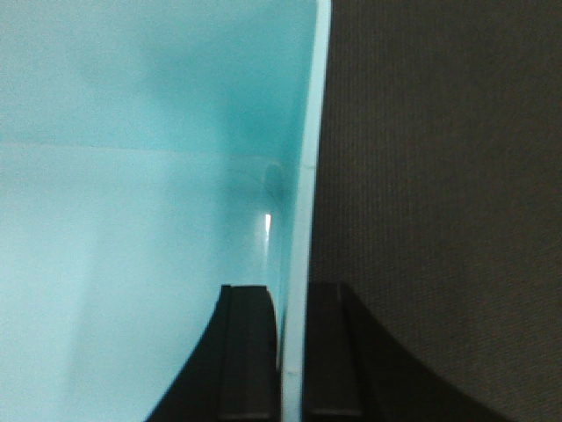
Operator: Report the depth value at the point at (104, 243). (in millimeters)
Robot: 206 mm
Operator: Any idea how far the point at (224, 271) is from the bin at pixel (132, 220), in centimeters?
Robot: 5.0 cm
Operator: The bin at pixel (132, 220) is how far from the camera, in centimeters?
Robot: 20.9 cm
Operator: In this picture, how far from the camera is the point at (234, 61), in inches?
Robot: 6.8 in
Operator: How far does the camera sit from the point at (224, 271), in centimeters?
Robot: 20.4 cm
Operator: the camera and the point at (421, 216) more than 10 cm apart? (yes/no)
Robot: yes
